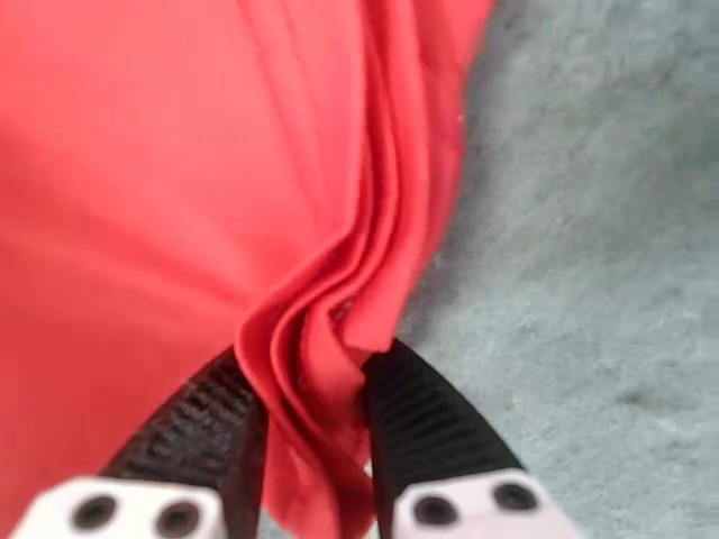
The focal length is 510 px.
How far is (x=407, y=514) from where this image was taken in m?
0.073

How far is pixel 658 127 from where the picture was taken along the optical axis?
0.094 meters

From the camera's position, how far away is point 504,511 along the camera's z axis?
0.074m

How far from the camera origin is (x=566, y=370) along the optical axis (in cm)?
12.5

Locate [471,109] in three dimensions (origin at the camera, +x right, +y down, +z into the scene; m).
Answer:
(0.021, -0.028, 0.092)

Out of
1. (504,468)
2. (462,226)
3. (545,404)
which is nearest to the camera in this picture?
(504,468)

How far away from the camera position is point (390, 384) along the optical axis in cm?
10.6

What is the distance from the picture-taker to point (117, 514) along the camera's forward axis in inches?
2.82

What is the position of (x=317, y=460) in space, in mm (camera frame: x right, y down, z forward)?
(-8, 44, 114)

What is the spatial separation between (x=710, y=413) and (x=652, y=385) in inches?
0.84

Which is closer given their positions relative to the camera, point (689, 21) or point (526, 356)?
point (689, 21)

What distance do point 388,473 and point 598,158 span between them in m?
0.069

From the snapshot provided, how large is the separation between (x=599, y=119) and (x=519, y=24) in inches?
0.92

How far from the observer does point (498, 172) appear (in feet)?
0.324

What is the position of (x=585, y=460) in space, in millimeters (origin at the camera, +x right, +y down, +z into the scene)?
(65, 55, 143)

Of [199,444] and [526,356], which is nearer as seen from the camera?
[199,444]

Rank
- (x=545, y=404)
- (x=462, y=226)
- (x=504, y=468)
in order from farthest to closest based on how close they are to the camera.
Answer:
(x=545, y=404) > (x=462, y=226) > (x=504, y=468)

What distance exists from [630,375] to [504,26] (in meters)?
0.089

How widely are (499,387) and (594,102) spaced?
2.79 inches

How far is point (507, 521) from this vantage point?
72 millimetres

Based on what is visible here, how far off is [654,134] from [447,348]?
2.43 inches

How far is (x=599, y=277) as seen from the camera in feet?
0.365

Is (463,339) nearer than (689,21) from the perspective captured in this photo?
No
